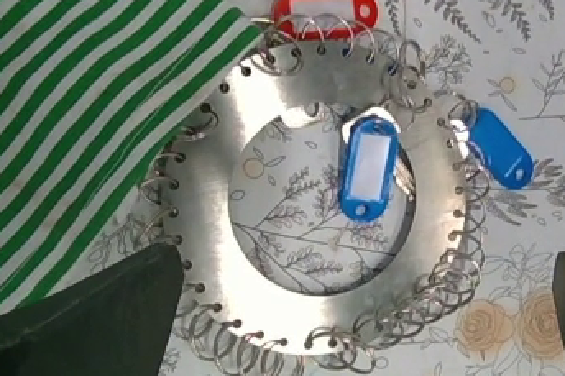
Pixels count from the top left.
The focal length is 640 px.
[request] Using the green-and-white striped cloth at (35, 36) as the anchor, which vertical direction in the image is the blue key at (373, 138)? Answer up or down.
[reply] Down.
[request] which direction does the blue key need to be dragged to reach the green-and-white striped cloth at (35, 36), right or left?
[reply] Left.
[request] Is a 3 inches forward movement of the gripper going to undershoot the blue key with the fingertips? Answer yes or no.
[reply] Yes.
